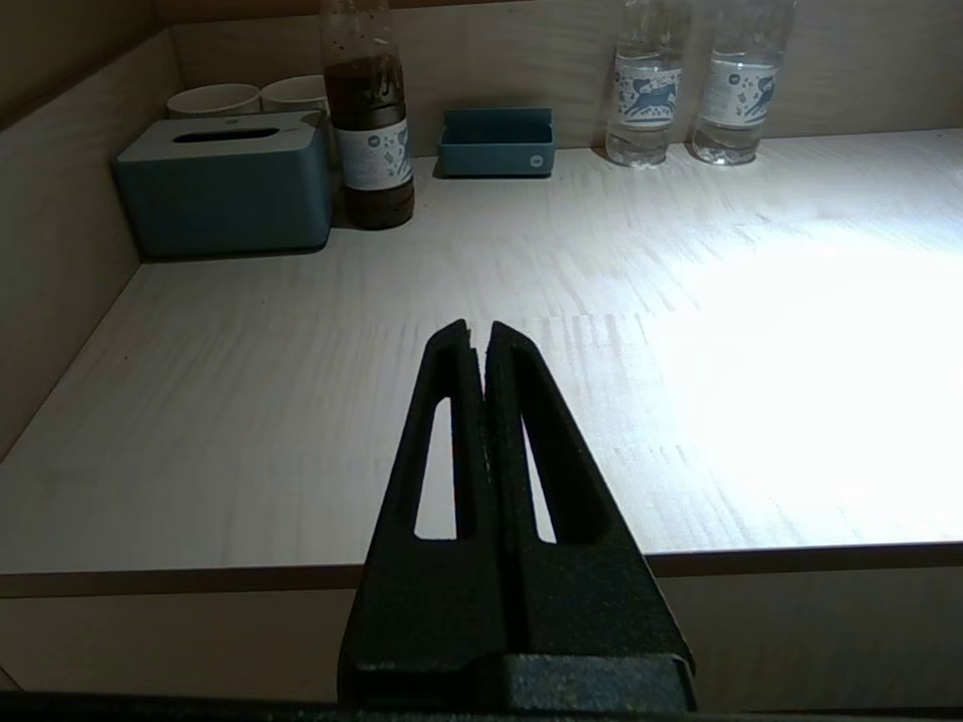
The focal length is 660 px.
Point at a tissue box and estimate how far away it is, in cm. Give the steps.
Pixel: (220, 176)
Endpoints: (119, 191), (328, 179)
Span in the image = √((328 - 119)² + (191 - 179)²) = 209 px
True span ≈ 16.6 cm
Distance from the camera = focal length · true span / span in the image = 660 · 16.6 / 209 = 52.4 cm
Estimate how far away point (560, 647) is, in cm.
7.0
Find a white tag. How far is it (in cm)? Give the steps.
Pixel: (371, 151)
Endpoints: (341, 160), (409, 153)
Span in the image = √((409 - 341)² + (160 - 153)²) = 68 px
True span ≈ 5.8 cm
Distance from the camera = focal length · true span / span in the image = 660 · 5.8 / 68 = 56.3 cm
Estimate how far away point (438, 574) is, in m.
0.080
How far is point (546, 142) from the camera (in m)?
0.661
